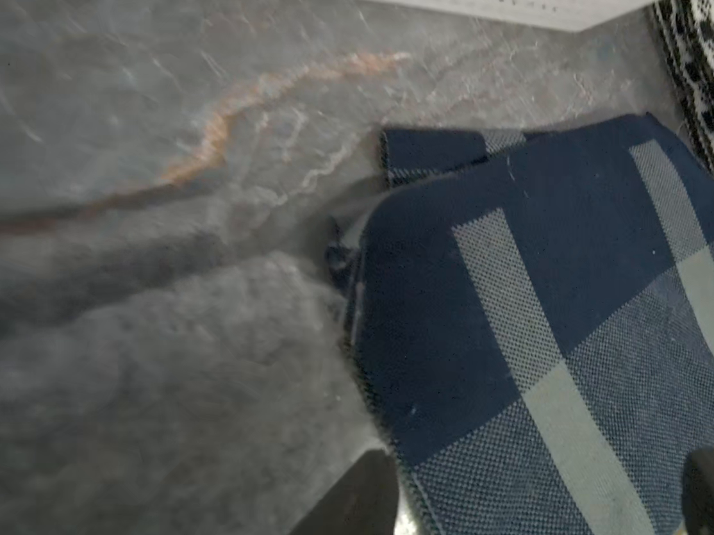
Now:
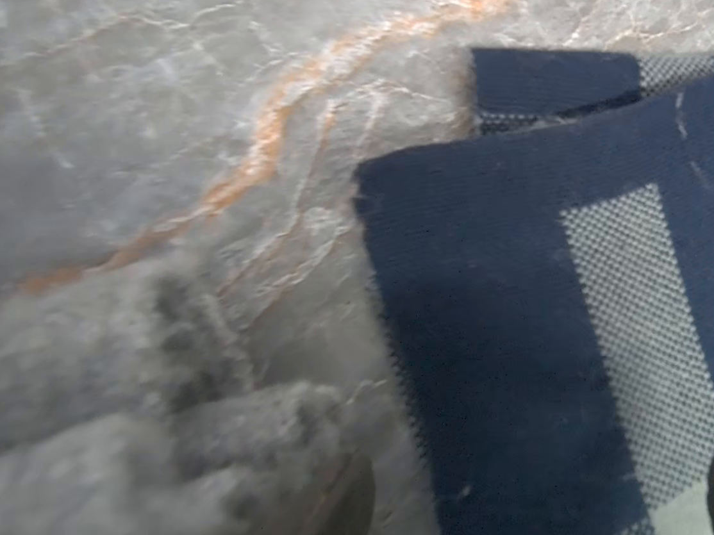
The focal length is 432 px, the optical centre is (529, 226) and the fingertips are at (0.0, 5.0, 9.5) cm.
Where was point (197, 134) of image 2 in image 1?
[156, 126]
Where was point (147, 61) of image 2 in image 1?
[113, 68]
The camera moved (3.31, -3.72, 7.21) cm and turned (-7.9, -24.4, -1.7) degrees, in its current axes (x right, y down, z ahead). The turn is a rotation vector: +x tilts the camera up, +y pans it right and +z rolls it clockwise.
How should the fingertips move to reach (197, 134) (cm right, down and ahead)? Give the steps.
Same point in image 1: (156, 126)
Lens distortion: small
Without the rotation = (156, 126) rotated by (7.9, 24.4, 1.7) degrees = (397, 83)
Disparity in x = 397 - 197 = 200 px
Pixels from centre = 397 - 529 = -132 px
Depth = (focal length * move right - pixels from centre * move ahead) / disparity = (432 * 3.31 - (-132) * 7.21) / 200 = (1429.92 - (-951.72)) / 200 = 2381.64 / 200 = 11.9 cm
Right of the camera = (x - centre x) * depth / focal length = (197 - 529) * 11.9 / 432 = -9.1 cm
Down from the camera = (y - centre y) * depth / focal length = (134 - 226) * 11.9 / 432 = -2.5 cm
From the fingertips = (right, down, depth) - fingertips = (-9.1, -2.5, 11.9) - (0.0, 5.0, 9.5) = (-9.1, -7.5, 2.4) cm
Between the fingers? no
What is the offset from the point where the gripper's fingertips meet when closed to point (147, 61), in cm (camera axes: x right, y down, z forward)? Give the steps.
Same point in image 1: (113, 68)
Lens distortion: small
Without the rotation = (113, 68) rotated by (7.9, 24.4, 1.7) degrees = (368, 37)
Disparity in x = 368 - 147 = 221 px
Pixels from centre = 368 - 529 = -161 px
Depth = (focal length * move right - pixels from centre * move ahead) / disparity = (432 * 3.31 - (-161) * 7.21) / 221 = (1429.92 - (-1160.81)) / 221 = 2590.73 / 221 = 11.7 cm
Right of the camera: about -10.4 cm
Down from the camera: about -4.2 cm
From the fingertips = (right, down, depth) - fingertips = (-10.4, -4.2, 11.7) - (0.0, 5.0, 9.5) = (-10.4, -9.2, 2.2) cm
Between the fingers? no
